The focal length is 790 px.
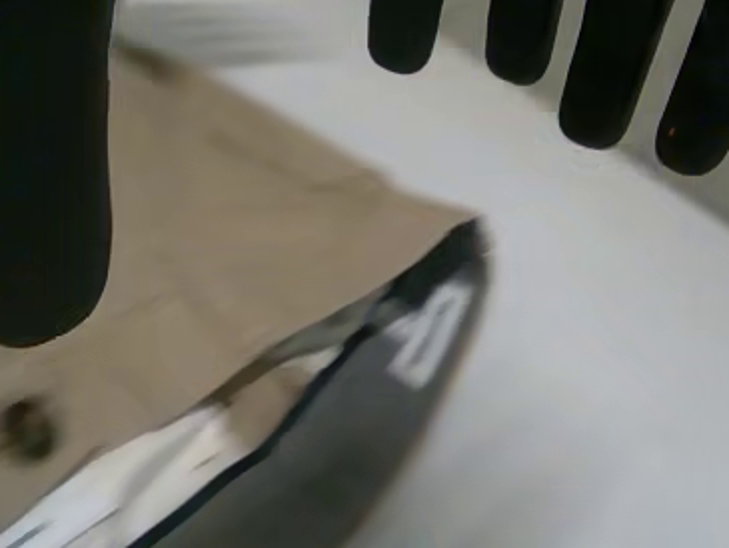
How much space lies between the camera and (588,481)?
1.087 ft

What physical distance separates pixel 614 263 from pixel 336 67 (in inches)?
10.58

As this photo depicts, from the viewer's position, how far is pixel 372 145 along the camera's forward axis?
1.735ft

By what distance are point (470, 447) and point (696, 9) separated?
48.5 centimetres

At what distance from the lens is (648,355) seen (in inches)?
17.05

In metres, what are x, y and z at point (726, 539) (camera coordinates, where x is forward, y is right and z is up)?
(0.329, 0.155, -0.113)

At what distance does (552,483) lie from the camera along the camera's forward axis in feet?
1.059

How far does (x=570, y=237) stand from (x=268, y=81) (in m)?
0.237

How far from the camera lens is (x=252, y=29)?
62.7 cm

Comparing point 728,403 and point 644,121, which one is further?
point 644,121

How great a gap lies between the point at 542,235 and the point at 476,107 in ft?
0.636

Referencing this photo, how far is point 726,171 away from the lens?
0.653 meters

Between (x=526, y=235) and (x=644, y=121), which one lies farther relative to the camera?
(x=644, y=121)

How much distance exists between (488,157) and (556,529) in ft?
1.096

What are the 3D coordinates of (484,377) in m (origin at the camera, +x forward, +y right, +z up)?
(0.362, 0.056, -0.047)

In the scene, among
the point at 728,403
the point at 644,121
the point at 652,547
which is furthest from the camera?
the point at 644,121

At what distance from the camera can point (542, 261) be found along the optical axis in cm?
47.6

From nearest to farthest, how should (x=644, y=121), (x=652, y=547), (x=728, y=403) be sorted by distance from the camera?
(x=652, y=547) < (x=728, y=403) < (x=644, y=121)

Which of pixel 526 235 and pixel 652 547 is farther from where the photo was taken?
pixel 526 235

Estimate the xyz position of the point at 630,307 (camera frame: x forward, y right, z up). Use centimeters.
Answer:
(47.2, 16.2, -2.0)

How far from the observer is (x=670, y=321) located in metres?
0.475

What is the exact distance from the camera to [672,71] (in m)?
0.659

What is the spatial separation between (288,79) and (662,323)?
308 millimetres
